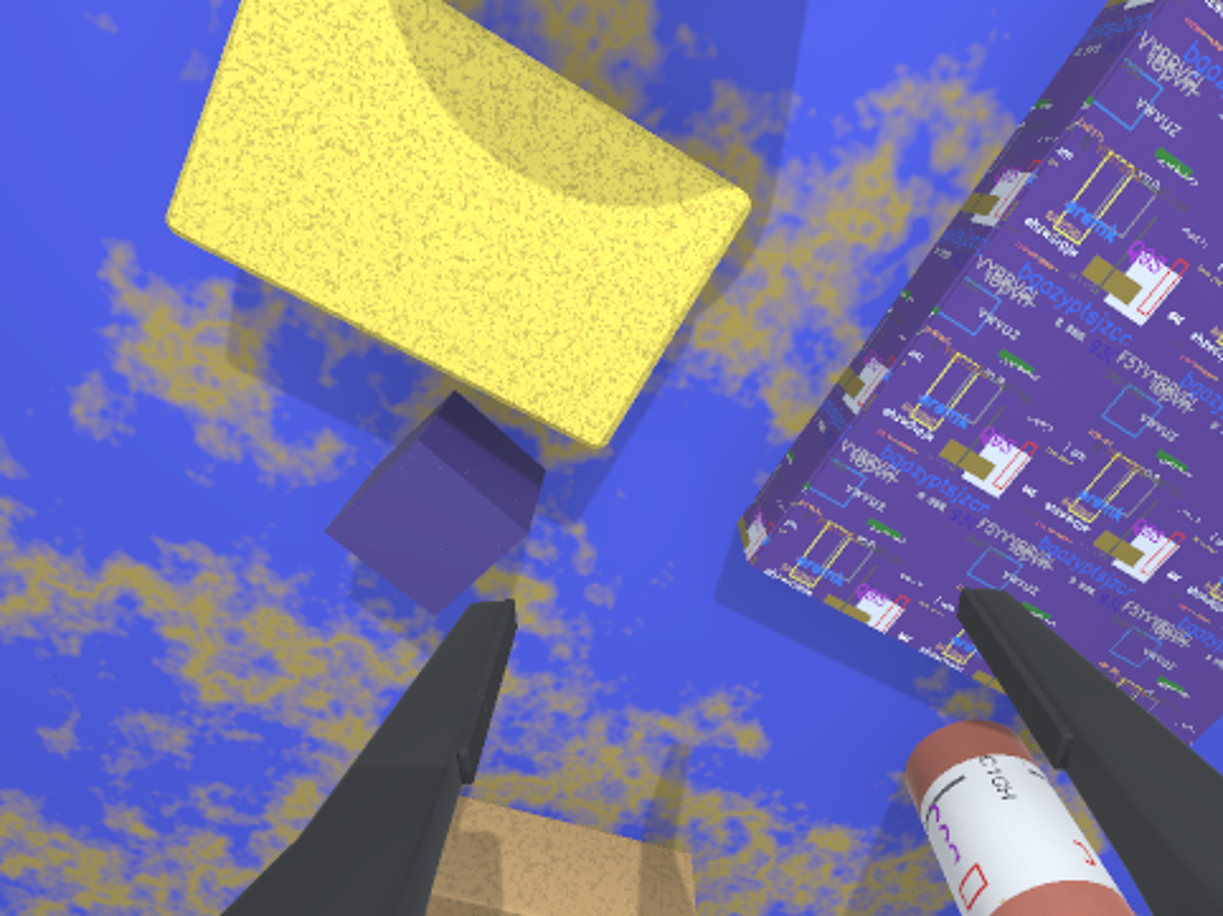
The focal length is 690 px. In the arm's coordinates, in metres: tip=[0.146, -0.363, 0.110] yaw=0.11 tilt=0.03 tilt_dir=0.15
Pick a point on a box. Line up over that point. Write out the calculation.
Box: pixel (559, 896)
Going straight down, the gripper lands at: (685, 374)
Error right in the picture ≈ -0.046 m
Error up in the picture ≈ -0.171 m
Picture right, in the arm's axes = (cos(yaw), sin(yaw)) = (cos(0.11), sin(0.11)) = (0.994, 0.110)
Picture up, in the arm's axes = (-sin(yaw), cos(yaw)) = (-0.110, 0.994)
Move = error right · picture right + error up · picture up = -0.046 · (0.994, 0.110) + (-0.171) · (-0.110, 0.994) = (-0.027, -0.175) m
Target = tip + move = (0.146, -0.363) + (-0.027, -0.175) = (0.119, -0.538) m
Length of the move = √((-0.027)² + (-0.175)²) = 0.177 m
Lined up to begin with (within 0.02 m)? 0.177 ≥ 0.02, so no
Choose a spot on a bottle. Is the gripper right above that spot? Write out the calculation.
Bottle: pixel (1026, 871)
Going straight down, the gripper lands at: (685, 374)
Error right in the picture ≈ 0.091 m
Error up in the picture ≈ -0.135 m
Picture right, in the arm's axes = (cos(yaw), sin(yaw)) = (cos(0.11), sin(0.11)) = (0.994, 0.110)
Picture up, in the arm's axes = (-sin(yaw), cos(yaw)) = (-0.110, 0.994)
Move = error right · picture right + error up · picture up = 0.091 · (0.994, 0.110) + (-0.135) · (-0.110, 0.994) = (0.105, -0.124) m
Target = tip + move = (0.146, -0.363) + (0.105, -0.124) = (0.251, -0.487) m
Length of the move = √(0.105² + (-0.124)²) = 0.162 m
Lined up (within 0.02 m)? 0.162 ≥ 0.02, so no
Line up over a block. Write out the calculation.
Block: pixel (442, 506)
Going straight down, the gripper lands at: (685, 374)
Error right in the picture ≈ -0.062 m
Error up in the picture ≈ -0.019 m
Picture right, in the arm's axes = (cos(yaw), sin(yaw)) = (cos(0.11), sin(0.11)) = (0.994, 0.110)
Picture up, in the arm's axes = (-sin(yaw), cos(yaw)) = (-0.110, 0.994)
Move = error right · picture right + error up · picture up = -0.062 · (0.994, 0.110) + (-0.019) · (-0.110, 0.994) = (-0.060, -0.026) m
Target = tip + move = (0.146, -0.363) + (-0.060, -0.026) = (0.086, -0.389) m
Length of the move = √((-0.060)² + (-0.026)²) = 0.065 m
Lined up to begin with (within 0.02 m)? 0.065 ≥ 0.02, so no
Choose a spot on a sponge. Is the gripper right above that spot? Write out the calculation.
Sponge: pixel (445, 189)
Going straight down, the gripper lands at: (685, 374)
Error right in the picture ≈ -0.052 m
Error up in the picture ≈ 0.055 m
Picture right, in the arm's axes = (cos(yaw), sin(yaw)) = (cos(0.11), sin(0.11)) = (0.994, 0.110)
Picture up, in the arm's axes = (-sin(yaw), cos(yaw)) = (-0.110, 0.994)
Move = error right · picture right + error up · picture up = -0.052 · (0.994, 0.110) + 0.055 · (-0.110, 0.994) = (-0.058, 0.049) m
Target = tip + move = (0.146, -0.363) + (-0.058, 0.049) = (0.088, -0.314) m
Length of the move = √((-0.058)² + 0.049²) = 0.076 m
Lined up (within 0.02 m)? 0.076 ≥ 0.02, so no
